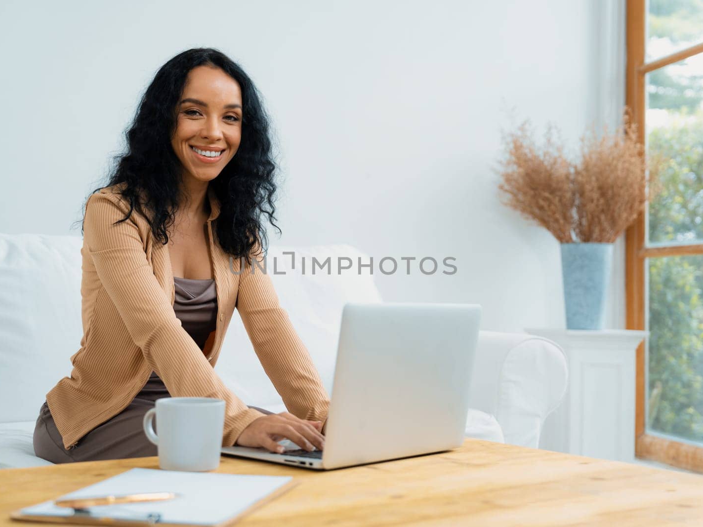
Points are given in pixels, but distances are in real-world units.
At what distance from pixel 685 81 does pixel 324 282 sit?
70.5 inches

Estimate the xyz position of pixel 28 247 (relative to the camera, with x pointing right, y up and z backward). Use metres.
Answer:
(-0.82, 0.04, -1.92)

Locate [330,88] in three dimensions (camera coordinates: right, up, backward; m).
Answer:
(-0.08, 0.65, -2.83)

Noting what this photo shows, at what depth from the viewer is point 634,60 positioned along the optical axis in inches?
131

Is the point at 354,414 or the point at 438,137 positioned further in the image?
the point at 438,137

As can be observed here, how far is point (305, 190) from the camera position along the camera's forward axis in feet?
9.14

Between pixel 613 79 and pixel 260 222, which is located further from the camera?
pixel 613 79

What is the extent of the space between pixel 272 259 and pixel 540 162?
1.23 meters

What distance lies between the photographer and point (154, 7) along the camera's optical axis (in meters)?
2.51

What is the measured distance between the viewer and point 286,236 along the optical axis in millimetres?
2755

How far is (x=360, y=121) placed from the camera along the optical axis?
2885mm

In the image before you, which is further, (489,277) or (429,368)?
(489,277)

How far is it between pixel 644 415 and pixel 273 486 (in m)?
2.85

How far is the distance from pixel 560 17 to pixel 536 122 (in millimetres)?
491

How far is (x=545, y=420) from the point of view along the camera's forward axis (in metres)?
2.92

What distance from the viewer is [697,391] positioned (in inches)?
117

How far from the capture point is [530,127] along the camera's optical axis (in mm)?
3208

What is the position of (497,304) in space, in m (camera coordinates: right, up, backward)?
(0.60, -0.17, -3.14)

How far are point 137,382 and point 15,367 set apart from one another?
1.79ft

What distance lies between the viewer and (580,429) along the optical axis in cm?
282

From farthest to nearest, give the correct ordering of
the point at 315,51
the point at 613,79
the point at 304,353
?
the point at 613,79, the point at 315,51, the point at 304,353

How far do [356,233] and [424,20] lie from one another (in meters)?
0.90

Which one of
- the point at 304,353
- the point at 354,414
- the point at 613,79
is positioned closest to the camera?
the point at 354,414
